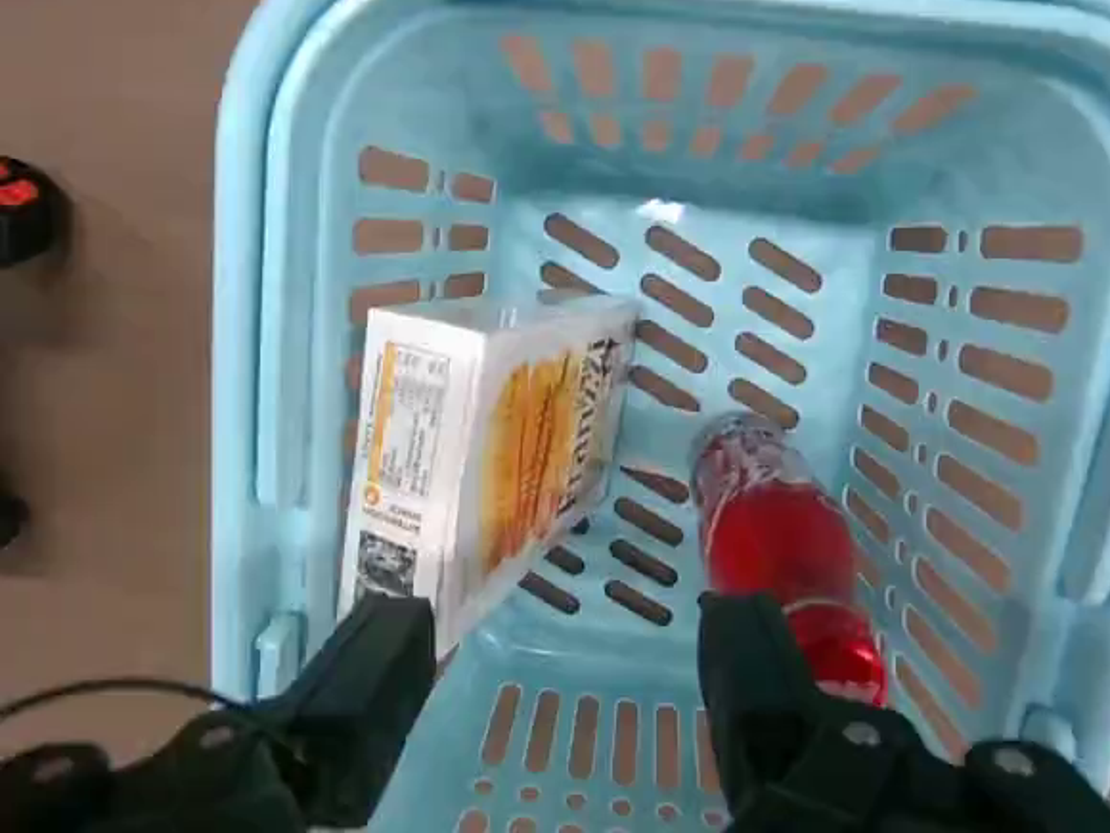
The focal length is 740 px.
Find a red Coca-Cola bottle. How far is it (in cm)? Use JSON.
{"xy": [776, 535], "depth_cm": 22.6}
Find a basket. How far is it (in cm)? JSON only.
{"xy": [894, 180], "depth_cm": 27.9}
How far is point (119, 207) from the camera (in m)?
0.348
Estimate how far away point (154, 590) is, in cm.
38.6
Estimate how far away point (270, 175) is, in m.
0.167
